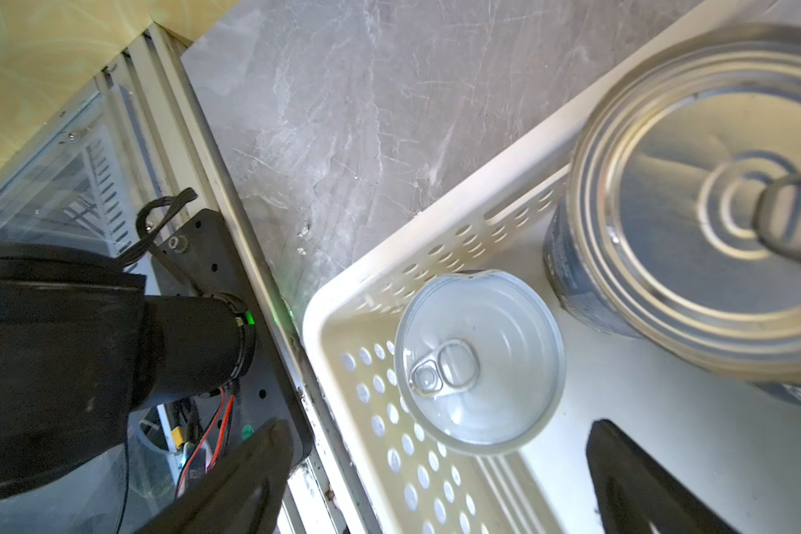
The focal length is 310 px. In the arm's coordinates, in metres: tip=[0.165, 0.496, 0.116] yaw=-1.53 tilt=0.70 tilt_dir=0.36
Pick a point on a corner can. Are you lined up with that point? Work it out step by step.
Corner can: pixel (479, 362)
Spot straight below the gripper: (460, 401)
Gap right in the image: about 0.009 m
Gap up in the image: about 0.016 m
Image right, in the arm's axes = (cos(yaw), sin(yaw)) = (cos(-1.53), sin(-1.53)) = (0.041, -0.999)
Image up, in the arm's axes = (-sin(yaw), cos(yaw)) = (0.999, 0.041)
Move = gap right * image right + gap up * image up = 0.009 * (0.041, -0.999) + 0.016 * (0.999, 0.041) = (0.016, -0.008) m
Goal = tip + move = (0.165, 0.496) + (0.016, -0.008) = (0.181, 0.488) m
Length of the move = sqrt(0.016^2 + (-0.008)^2) = 0.018 m
Lined up (within 0.02 m)? 0.018 < 0.02, so yes
